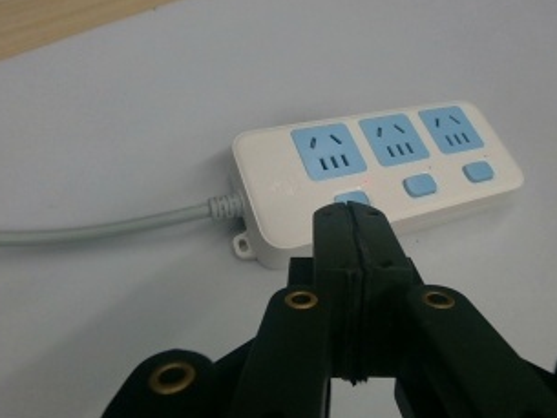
- estimated depth of the power strip at 378,170 (millimetres): 212
- estimated 3D distance, the surface at 347,48 to the surface at 11,214 (millimetres): 243
- distance from camera to the surface at 66,179 (millimetres): 216
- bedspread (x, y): Not visible
